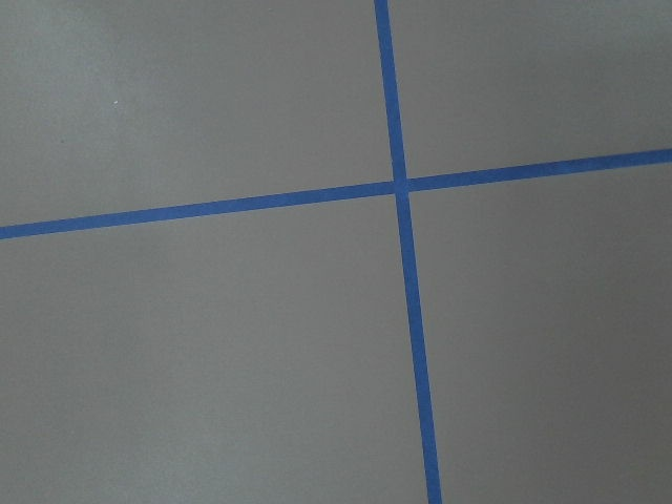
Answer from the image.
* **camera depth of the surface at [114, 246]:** 15 inches
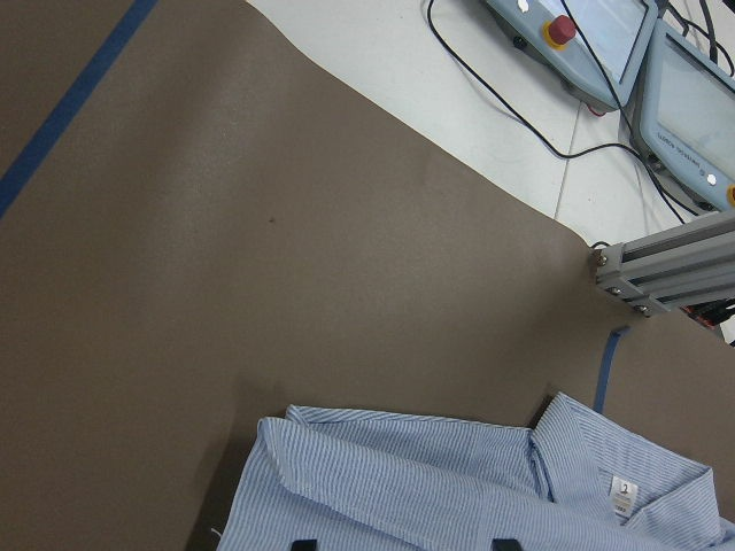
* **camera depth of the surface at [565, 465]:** 14 inches
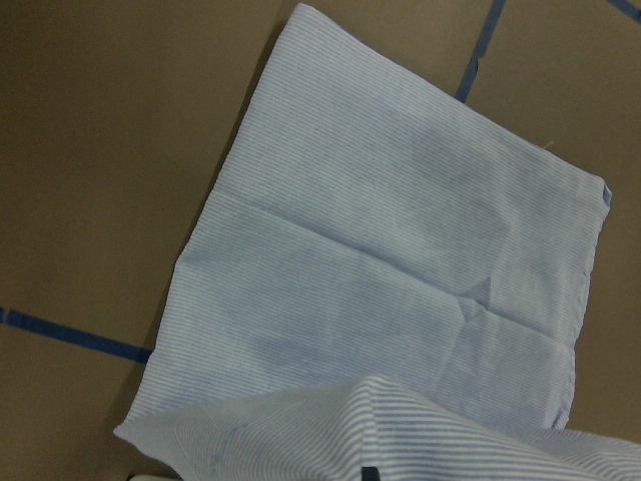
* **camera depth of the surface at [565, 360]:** 16 inches
